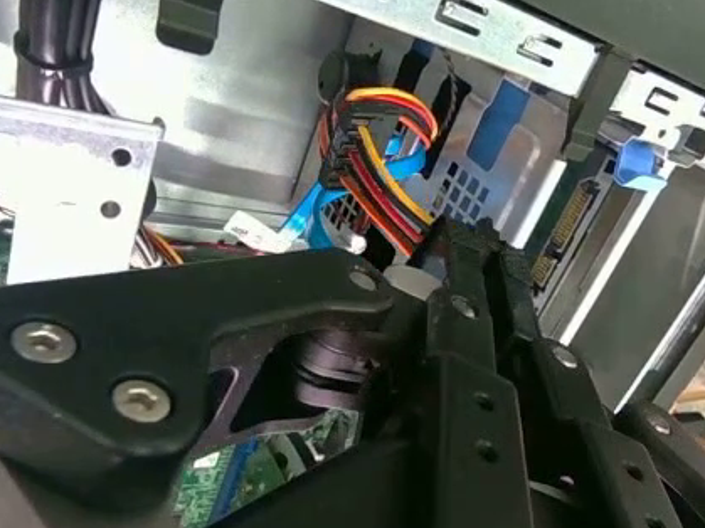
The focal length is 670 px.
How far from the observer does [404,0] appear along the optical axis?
0.12 meters

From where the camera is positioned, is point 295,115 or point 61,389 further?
point 295,115

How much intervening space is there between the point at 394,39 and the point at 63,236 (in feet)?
0.60

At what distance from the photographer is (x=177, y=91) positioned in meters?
0.29

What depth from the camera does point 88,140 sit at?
11.9 centimetres

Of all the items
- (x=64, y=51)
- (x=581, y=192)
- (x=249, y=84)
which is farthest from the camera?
(x=249, y=84)

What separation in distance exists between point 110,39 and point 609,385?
9.36 inches

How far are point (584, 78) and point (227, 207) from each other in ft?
0.68

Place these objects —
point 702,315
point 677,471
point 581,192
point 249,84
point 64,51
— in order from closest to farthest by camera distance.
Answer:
point 677,471, point 64,51, point 581,192, point 702,315, point 249,84

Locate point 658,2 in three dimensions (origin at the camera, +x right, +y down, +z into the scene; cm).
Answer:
(6.7, -5.8, 14.4)

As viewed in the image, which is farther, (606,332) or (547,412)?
(606,332)

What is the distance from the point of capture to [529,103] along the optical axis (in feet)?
0.68

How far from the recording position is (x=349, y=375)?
0.367 ft

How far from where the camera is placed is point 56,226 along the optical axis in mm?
124

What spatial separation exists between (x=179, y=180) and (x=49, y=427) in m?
0.26

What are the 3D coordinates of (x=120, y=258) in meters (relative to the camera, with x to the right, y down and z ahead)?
(-0.044, -0.001, 0.133)

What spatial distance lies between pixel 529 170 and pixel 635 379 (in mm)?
102

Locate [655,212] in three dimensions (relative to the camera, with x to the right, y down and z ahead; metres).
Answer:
(0.126, -0.022, 0.267)

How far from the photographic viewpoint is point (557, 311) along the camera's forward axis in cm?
22.2

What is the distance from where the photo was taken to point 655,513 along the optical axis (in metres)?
0.08

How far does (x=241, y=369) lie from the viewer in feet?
0.32

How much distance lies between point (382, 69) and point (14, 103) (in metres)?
0.18

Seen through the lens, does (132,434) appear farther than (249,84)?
No
